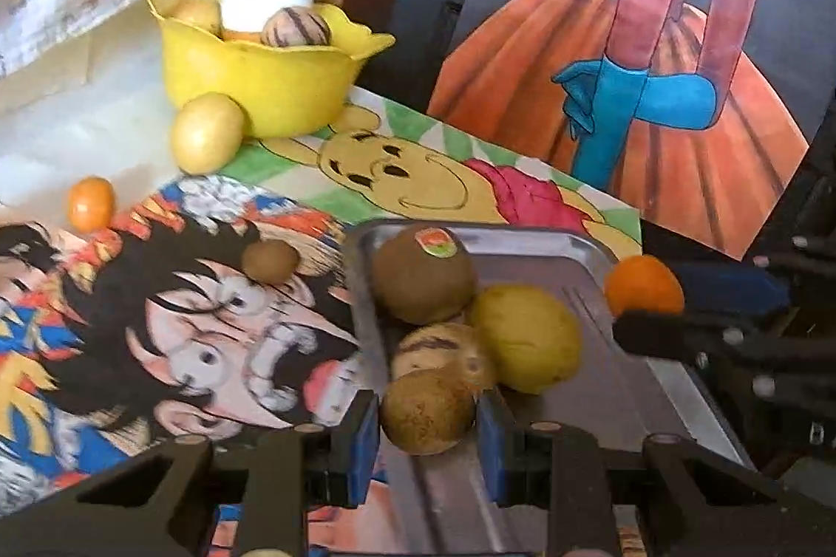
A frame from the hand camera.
The yellow fruit at (206,133) and the yellow lemon at (526,329) differ in depth, and the closer of them is the yellow lemon.
Looking at the striped fruit at (441,349) and the stickered kiwi at (423,275), the one further back is the stickered kiwi.
The metal tray at (541,253) is at a depth of 40.4 cm.
To fit around the small kiwi at (269,260), the fingers should spread 3.3 cm.
The metal tray at (541,253) and the brown kiwi at (426,411) sit about 28.1 cm from each other.
The photo places the brown kiwi at (426,411) at a depth of 14.2 cm.
Seen from the camera, the yellow bowl at (260,74) lies at a depth of 37.4 cm.
